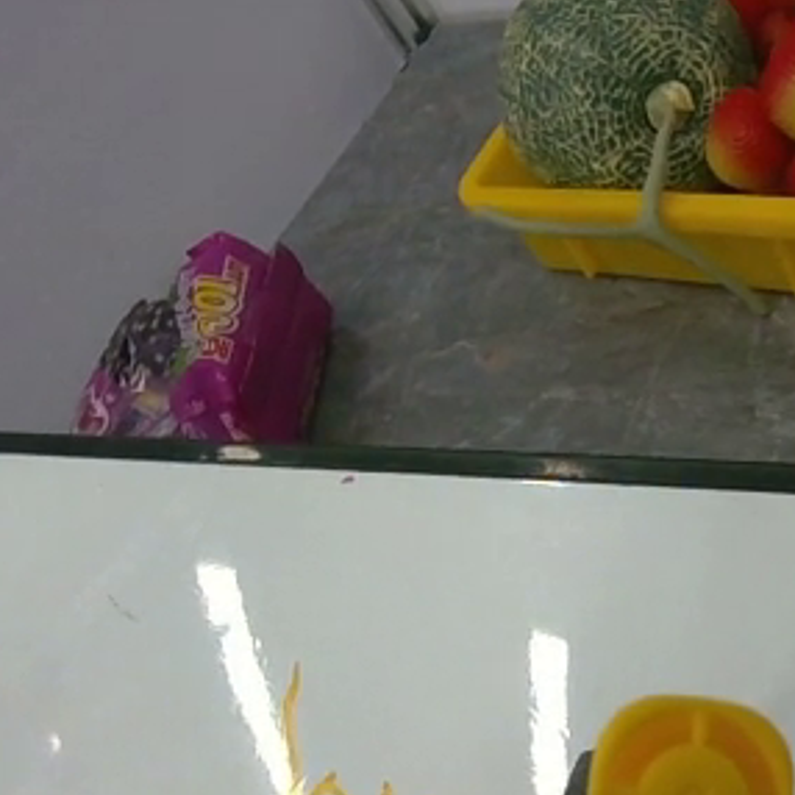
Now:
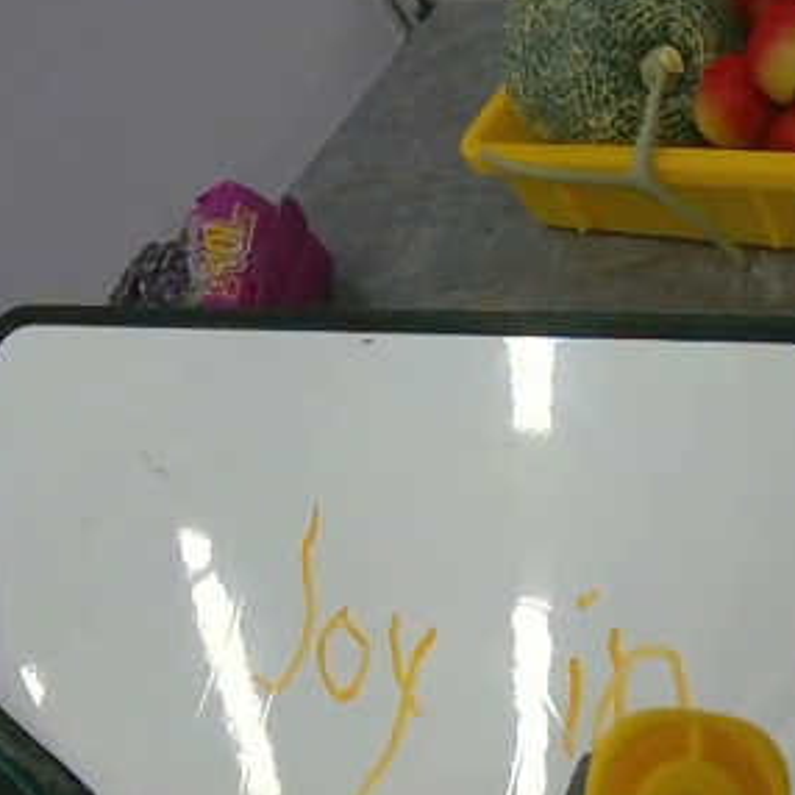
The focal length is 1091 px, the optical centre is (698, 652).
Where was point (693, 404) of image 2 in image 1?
[715, 562]
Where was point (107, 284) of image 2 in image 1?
[96, 347]
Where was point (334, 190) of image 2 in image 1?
[332, 230]
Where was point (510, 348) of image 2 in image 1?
[503, 491]
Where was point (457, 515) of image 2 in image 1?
[451, 677]
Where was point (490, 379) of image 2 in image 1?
[482, 524]
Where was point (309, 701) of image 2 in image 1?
out of view
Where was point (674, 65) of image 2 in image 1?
[682, 101]
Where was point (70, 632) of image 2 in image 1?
[40, 785]
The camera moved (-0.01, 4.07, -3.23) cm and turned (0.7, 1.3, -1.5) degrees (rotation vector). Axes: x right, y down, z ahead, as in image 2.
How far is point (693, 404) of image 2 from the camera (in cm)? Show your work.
Same point in image 1: (715, 562)
Lens distortion: small
Corrected for the turn = (715, 562) rotated by (-0.7, -1.3, 1.5) degrees = (692, 576)
Disparity in y = 576 - 404 = 172 px
Pixels from centre = 576 - 652 = -76 px
Depth = (focal length × move down - pixels from centre × move ahead) / disparity = (1091 × 4.07 - (-76) × (-3.23)) / 172 = (4440.37 - 245.48) / 172 = 4194.89 / 172 = 24.4 cm
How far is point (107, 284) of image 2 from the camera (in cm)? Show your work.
Same point in image 1: (96, 347)
Lens distortion: too large to triangulate
Depth by eye ≈ 74.6 cm
